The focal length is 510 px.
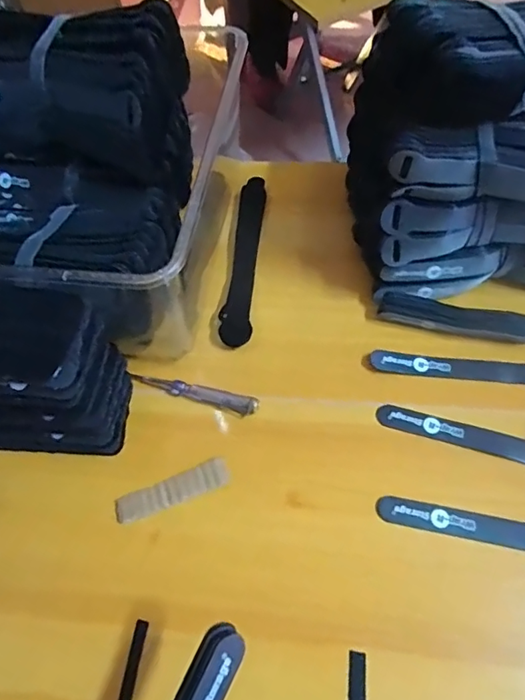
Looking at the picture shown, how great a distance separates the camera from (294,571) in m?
0.367

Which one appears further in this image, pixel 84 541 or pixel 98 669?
pixel 84 541

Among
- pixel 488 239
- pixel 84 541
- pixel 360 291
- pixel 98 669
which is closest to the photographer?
pixel 98 669

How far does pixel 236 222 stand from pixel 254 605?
1.181 ft

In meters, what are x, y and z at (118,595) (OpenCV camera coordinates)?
(-0.102, 0.172, 0.360)

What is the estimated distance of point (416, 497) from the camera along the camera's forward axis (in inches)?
14.84

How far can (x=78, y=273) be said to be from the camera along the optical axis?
33.2cm

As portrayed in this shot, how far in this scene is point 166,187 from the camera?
483 mm

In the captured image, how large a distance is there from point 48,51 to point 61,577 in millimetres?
413

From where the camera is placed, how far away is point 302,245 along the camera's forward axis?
53.0cm

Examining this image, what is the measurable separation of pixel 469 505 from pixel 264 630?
0.171 metres

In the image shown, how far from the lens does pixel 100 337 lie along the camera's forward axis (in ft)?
1.223

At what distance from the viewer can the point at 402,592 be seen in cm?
35.7

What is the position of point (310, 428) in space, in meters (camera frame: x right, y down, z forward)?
(0.039, 0.063, 0.410)

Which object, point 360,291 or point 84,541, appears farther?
point 360,291

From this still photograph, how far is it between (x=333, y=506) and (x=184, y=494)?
0.113 metres

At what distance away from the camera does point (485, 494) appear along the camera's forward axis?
37.8 cm

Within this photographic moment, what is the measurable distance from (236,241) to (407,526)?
0.312 m

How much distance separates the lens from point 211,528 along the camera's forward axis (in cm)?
37.7

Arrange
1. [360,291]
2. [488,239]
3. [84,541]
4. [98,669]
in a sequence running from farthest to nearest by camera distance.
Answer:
[360,291]
[488,239]
[84,541]
[98,669]

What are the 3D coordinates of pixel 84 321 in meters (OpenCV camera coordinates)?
(-0.121, -0.019, 0.348)

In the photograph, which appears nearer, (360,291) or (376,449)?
(376,449)

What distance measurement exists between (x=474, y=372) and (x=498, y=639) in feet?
0.648
